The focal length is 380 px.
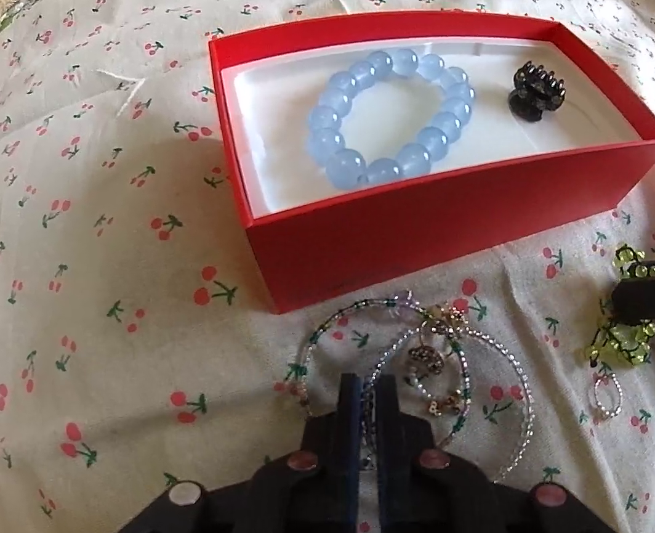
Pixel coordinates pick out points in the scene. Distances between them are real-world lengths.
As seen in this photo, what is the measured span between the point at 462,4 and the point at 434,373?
0.856 ft

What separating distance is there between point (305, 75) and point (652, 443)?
8.23 inches

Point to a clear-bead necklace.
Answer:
(480,389)

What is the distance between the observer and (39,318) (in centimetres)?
12.7

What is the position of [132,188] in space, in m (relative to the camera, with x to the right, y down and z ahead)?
(-0.084, -0.034, 0.145)

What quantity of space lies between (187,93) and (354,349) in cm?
15.2

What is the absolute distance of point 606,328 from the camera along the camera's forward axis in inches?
5.14

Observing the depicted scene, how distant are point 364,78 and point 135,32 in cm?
18.1

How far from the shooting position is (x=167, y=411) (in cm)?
10.9

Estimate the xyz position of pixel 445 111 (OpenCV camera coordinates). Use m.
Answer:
(0.041, -0.056, 0.123)

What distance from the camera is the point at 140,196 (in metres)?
0.14

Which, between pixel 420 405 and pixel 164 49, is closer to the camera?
pixel 420 405

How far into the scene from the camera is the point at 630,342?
0.12m

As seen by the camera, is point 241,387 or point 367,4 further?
point 367,4

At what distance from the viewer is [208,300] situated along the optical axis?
0.13 meters

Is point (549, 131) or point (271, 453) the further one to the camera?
point (549, 131)

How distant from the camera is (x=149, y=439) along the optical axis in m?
0.11

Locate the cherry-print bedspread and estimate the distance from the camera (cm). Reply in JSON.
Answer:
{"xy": [74, 248], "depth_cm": 13.7}

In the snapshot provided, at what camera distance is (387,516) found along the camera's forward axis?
0.06 m

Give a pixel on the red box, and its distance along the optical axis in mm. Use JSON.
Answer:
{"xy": [443, 223], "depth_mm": 112}
